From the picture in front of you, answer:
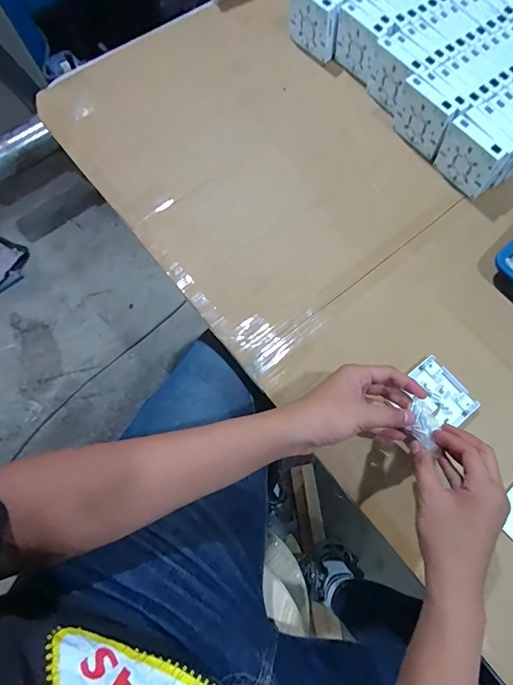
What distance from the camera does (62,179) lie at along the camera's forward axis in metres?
1.478

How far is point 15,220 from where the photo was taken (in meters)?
1.567

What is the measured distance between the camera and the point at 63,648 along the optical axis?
0.989 ft

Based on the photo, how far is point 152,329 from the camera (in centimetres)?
136.1

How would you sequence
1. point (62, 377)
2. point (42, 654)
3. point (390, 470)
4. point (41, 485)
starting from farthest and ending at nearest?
point (62, 377), point (390, 470), point (41, 485), point (42, 654)

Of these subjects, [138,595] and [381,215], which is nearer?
[138,595]

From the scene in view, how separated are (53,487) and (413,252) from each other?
1.651 feet

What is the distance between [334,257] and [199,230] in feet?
0.656

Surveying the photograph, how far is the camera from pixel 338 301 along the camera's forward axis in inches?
22.26

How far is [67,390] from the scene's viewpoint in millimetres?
1327

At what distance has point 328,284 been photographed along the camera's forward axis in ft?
1.874

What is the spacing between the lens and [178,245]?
615mm

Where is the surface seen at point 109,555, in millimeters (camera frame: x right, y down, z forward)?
(-136, 204, 426)

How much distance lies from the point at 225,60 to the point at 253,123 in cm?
15.3

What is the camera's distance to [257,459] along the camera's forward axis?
403 mm

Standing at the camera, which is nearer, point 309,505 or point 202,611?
point 202,611

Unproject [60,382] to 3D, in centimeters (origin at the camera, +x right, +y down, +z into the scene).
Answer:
(-56.5, 11.7, 133.4)

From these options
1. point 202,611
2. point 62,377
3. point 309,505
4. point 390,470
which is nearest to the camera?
point 202,611

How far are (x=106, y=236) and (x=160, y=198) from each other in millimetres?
890

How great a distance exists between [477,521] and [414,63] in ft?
1.997

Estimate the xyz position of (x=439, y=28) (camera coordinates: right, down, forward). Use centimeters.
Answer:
(27.8, -47.2, 59.9)

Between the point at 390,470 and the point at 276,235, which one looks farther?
the point at 276,235

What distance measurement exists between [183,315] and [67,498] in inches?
40.34
